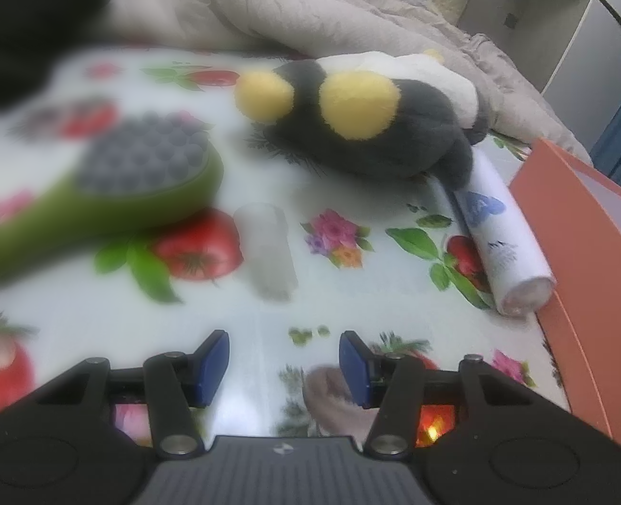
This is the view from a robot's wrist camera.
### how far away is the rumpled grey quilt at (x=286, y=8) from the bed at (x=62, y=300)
about 499 millimeters

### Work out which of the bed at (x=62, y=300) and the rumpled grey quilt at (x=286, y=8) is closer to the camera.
the bed

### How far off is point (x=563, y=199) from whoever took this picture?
about 282 millimeters

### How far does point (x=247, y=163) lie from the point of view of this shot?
about 305 millimeters

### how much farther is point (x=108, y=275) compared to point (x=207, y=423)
about 36 millimeters

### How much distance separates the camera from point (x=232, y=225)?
about 254 millimeters

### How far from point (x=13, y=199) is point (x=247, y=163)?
about 204 millimeters

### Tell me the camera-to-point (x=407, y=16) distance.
about 755 millimeters

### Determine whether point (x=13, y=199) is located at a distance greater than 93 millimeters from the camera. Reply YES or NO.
YES

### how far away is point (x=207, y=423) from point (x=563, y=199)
about 352 millimeters

